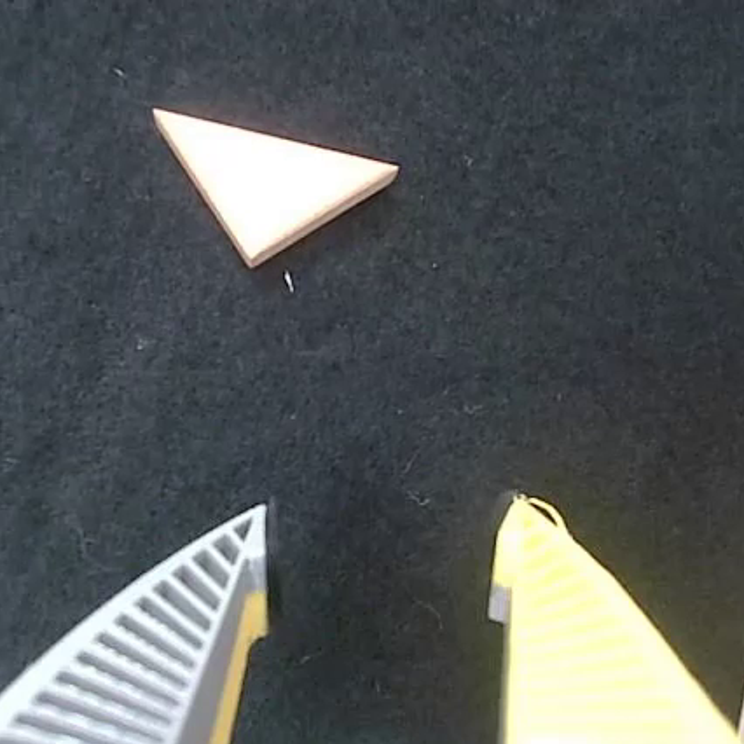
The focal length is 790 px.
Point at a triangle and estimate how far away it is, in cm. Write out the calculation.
Pixel: (275, 175)
Edges: (246, 264), (276, 136)
Size in the image = √((276 − 246)² + (264 − 136)²) = 131 px
Physical size ≈ 2.6 cm
Depth = focal length × physical size / size in the image = 790 × 2.6 / 131 = 15.7 cm
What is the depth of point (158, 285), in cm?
16.1
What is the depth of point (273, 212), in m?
0.154
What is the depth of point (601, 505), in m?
0.161
